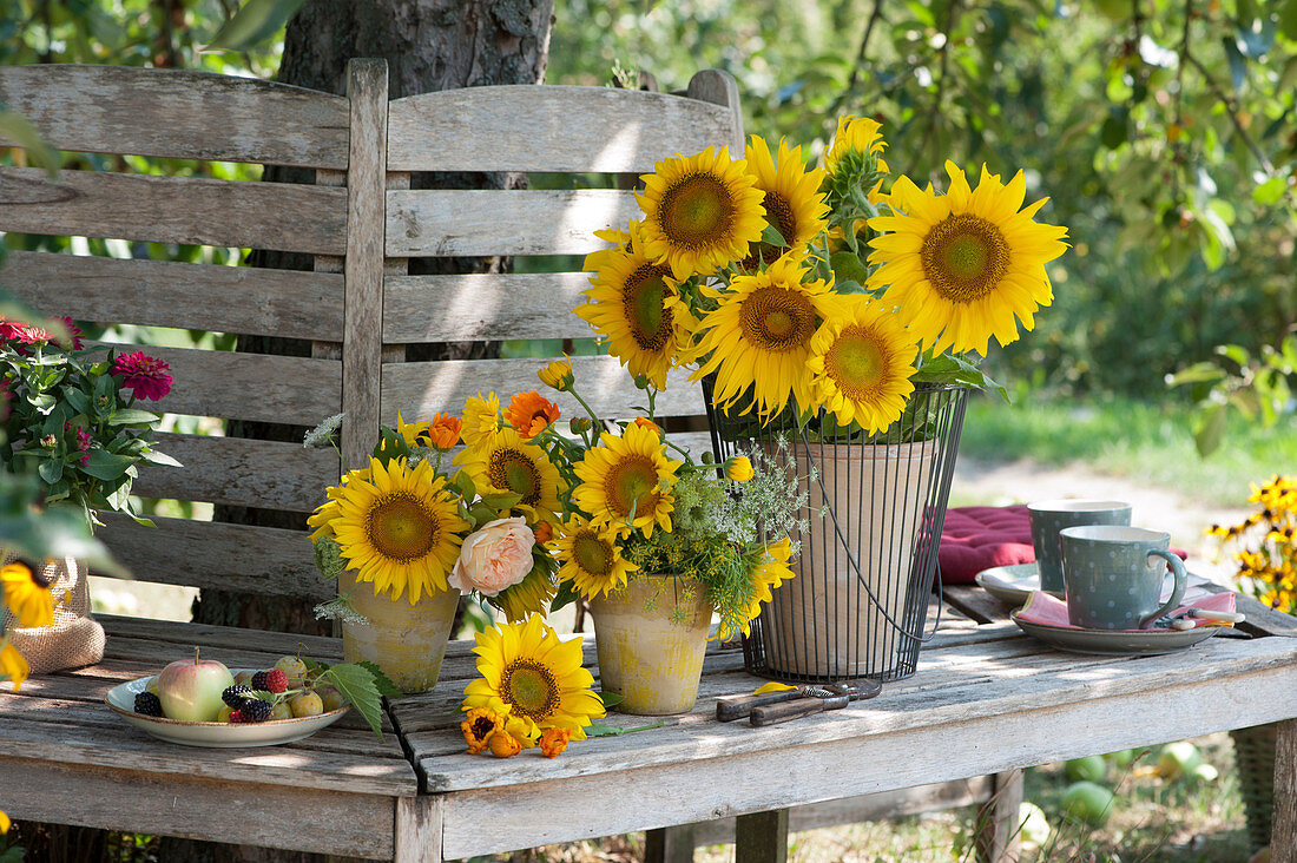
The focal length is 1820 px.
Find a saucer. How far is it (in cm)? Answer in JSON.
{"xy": [1116, 638], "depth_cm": 167.0}
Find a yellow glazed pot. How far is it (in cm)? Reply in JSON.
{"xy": [652, 643], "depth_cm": 149.3}
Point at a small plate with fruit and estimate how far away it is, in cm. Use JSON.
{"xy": [229, 703], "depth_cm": 141.2}
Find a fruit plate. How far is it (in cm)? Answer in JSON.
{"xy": [216, 729], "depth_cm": 139.6}
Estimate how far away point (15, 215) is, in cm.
184.0
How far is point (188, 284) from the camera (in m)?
1.856
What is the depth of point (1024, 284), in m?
1.460
